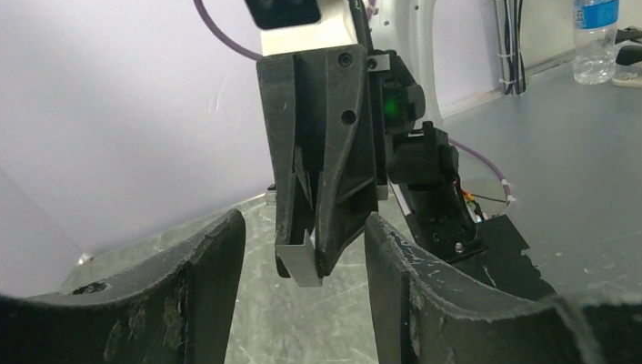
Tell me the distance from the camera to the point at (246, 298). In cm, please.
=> about 58.5 cm
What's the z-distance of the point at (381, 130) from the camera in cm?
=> about 23.8 cm
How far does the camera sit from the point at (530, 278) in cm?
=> about 43.9 cm
